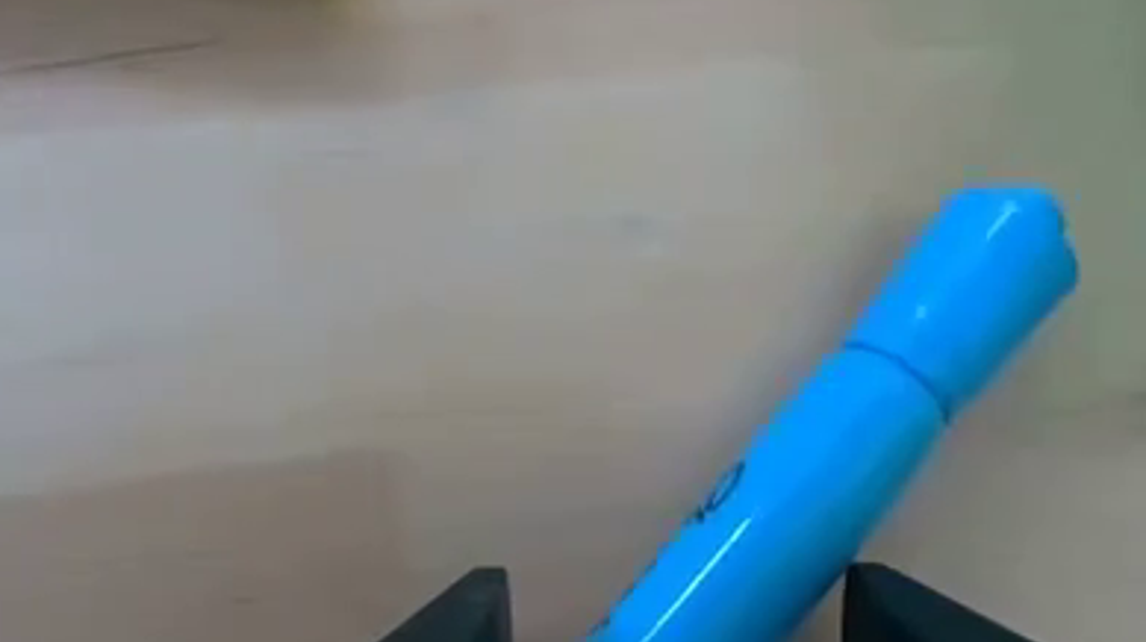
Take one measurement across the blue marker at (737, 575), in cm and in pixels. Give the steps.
Actual size ≈ 1.6 cm
Endpoints: (679, 530), (797, 623)
Apparent size = √((797 - 679)² + (623 - 530)²) = 150 px
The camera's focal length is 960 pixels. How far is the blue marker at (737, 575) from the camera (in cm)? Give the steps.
Depth = focal length × actual size / apparent size = 960 × 1.6 / 150 = 10.2 cm
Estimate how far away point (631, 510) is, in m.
0.122
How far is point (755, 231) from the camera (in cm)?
12.6
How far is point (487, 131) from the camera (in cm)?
12.5
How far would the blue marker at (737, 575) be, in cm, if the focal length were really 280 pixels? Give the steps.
Depth = focal length × actual size / apparent size = 280 × 1.6 / 150 = 3.0 cm
